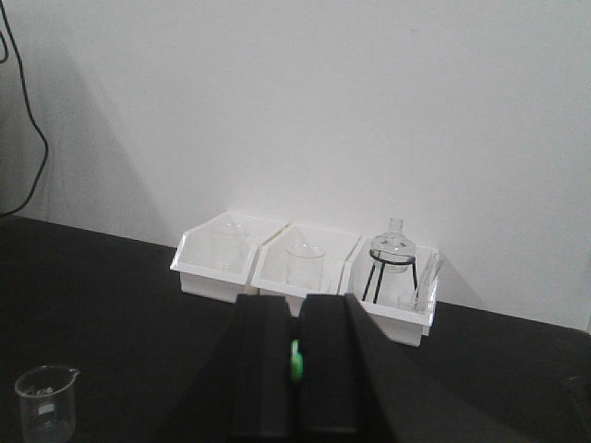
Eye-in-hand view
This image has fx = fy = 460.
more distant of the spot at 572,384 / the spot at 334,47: the spot at 334,47
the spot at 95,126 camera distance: 111.0 centimeters
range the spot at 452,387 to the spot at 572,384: 20.6 centimeters
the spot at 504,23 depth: 80.8 centimeters
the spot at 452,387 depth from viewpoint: 65.5 centimeters
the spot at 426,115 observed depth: 88.0 centimeters
